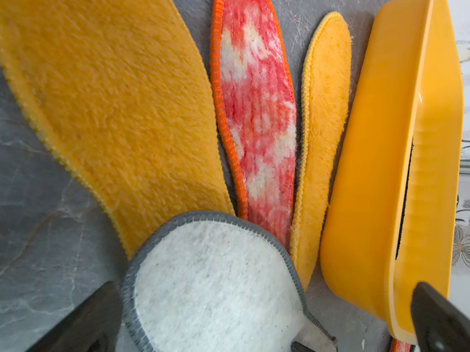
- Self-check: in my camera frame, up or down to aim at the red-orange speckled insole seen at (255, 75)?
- Up
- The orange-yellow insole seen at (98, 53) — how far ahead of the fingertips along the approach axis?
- 2.1in
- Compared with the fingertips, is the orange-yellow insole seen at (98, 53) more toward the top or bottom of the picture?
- Top
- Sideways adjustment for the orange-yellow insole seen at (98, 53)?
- 2.7in left
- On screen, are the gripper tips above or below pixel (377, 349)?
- Above
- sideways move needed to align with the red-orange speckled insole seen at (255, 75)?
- 0.3in left
